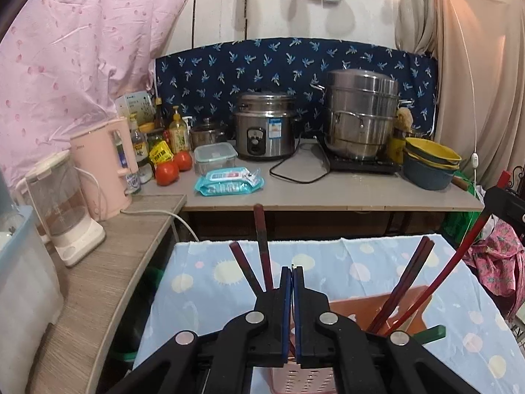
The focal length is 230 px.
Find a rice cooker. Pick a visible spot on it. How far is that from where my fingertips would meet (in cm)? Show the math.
Where the fingertips would meet: at (291, 272), depth ~ 13.1 cm
Rice cooker: at (265, 125), depth ~ 77.1 cm
Forward = object depth - fingertip depth = 77.1 - 13.1 = 64.0 cm
Right of the fingertips ~ -9.8 cm
Down from the fingertips ~ -34.8 cm
Total distance = sqrt(forward**2 + right**2 + down**2) = sqrt(64.0**2 + (-9.8)**2 + (-34.8)**2) = 73.5 cm
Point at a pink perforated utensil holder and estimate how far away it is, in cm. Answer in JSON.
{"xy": [306, 376], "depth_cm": 17.3}
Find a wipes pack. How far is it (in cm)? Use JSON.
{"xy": [228, 182], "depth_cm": 62.6}
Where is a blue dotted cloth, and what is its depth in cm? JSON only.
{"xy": [202, 280], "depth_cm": 38.5}
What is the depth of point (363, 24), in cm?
84.8
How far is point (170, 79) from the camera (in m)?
0.880
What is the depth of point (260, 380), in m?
0.245
